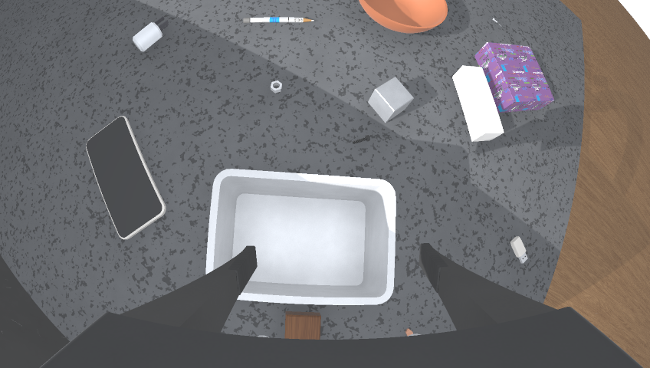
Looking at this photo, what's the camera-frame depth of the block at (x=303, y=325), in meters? Approximately 0.279 m.
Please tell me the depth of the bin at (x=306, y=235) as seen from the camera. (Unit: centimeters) That's 31.5 cm.
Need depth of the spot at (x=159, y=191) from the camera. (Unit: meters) The depth is 0.308 m.
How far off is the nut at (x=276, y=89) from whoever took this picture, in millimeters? Estimated at 343 mm.
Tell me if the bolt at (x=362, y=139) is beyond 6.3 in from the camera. Yes.
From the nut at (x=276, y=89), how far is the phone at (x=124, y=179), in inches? It comes to 8.3 in.
